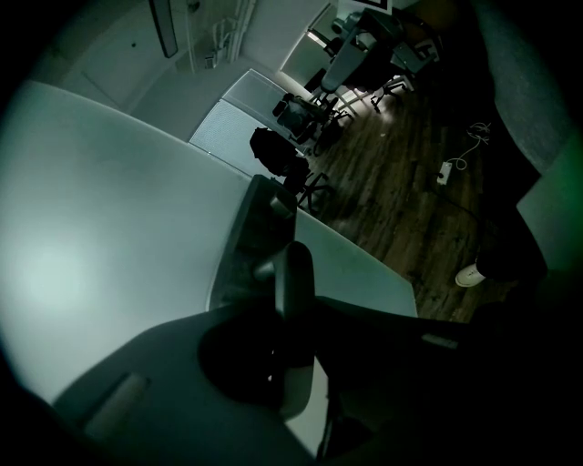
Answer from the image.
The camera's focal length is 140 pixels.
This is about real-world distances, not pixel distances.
How far does the spot at 242,106 sit from the spot at 195,132?
Answer:
3.6 feet
how far is the spot at 259,169 from the spot at 418,251 in real life
Answer:
9.3 feet
Find the distance between the spot at 310,140 and the camera.
Answer:
7.6 feet
Any idea how far the spot at 310,140 is from the spot at 373,187?
Answer:
5.9 feet
